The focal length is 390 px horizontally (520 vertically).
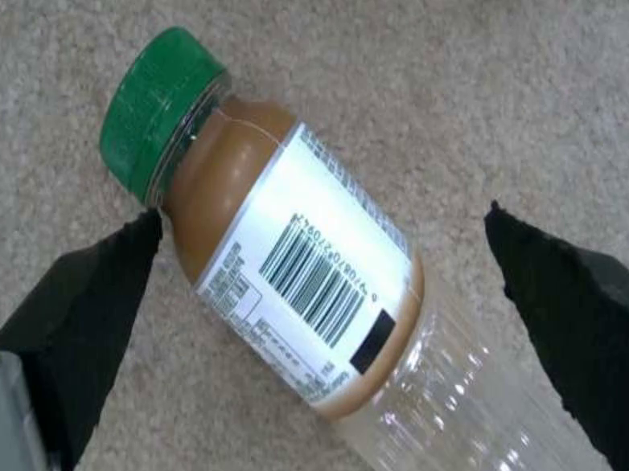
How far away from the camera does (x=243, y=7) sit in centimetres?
16.3

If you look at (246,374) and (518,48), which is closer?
(246,374)

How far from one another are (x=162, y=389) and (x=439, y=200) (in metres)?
0.134

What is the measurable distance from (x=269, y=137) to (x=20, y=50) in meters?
0.105

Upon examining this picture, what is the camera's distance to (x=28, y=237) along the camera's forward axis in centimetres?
13.5

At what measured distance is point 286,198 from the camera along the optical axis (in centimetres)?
11.1

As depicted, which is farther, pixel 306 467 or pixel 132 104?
pixel 306 467

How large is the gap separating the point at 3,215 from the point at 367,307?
5.11 inches

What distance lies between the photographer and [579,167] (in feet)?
0.686

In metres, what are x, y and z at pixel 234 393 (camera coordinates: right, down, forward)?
(-0.032, 0.046, 0.153)

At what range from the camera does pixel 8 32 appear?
0.137 m

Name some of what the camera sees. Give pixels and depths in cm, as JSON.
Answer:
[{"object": "green-capped bottle", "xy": [289, 272], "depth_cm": 11.2}]

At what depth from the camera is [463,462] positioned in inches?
5.77

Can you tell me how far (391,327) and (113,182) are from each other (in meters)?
0.109

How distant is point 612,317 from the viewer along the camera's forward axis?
0.277ft

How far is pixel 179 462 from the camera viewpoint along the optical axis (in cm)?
14.6

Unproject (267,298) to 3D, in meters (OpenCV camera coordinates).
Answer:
(-0.014, 0.014, 0.113)

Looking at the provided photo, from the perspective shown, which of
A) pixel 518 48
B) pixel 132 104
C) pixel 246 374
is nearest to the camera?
pixel 132 104
